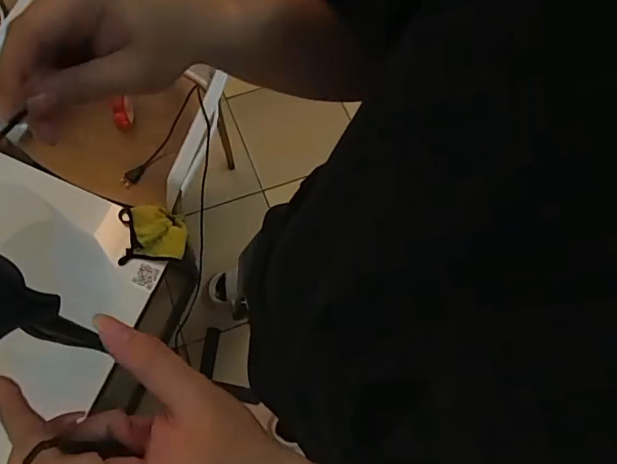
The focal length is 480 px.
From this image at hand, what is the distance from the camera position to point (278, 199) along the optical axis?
1741 millimetres

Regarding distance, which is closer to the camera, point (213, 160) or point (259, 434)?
point (259, 434)

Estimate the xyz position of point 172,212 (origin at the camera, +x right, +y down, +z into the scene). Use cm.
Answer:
(-33.9, -4.7, 112.6)

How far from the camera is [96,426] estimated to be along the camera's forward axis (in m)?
0.241

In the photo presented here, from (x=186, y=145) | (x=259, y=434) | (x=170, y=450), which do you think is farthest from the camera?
(x=186, y=145)

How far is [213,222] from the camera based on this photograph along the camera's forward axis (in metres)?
1.652

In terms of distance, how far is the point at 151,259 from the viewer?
3.520 ft

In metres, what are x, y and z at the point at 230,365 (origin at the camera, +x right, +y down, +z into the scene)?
(-0.267, 0.432, 1.556)

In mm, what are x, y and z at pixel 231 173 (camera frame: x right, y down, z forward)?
(-294, -216, 1718)

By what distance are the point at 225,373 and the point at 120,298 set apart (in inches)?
23.63

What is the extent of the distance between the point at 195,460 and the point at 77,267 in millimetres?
912

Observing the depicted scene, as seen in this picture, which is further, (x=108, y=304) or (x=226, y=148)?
(x=226, y=148)

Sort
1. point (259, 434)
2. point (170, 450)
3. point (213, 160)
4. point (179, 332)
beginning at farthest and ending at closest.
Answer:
point (213, 160) > point (179, 332) > point (259, 434) > point (170, 450)

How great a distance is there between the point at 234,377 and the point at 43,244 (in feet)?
2.575

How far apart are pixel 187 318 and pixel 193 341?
0.077m

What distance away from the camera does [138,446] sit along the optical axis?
0.800 ft

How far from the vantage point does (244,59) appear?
336 mm

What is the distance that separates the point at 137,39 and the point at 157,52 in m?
0.016

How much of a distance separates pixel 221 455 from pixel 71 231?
944 mm

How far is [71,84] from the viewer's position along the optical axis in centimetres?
23.9

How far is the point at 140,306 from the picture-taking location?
103.9 cm

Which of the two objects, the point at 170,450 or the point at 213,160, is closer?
the point at 170,450

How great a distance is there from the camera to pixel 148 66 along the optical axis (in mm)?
263
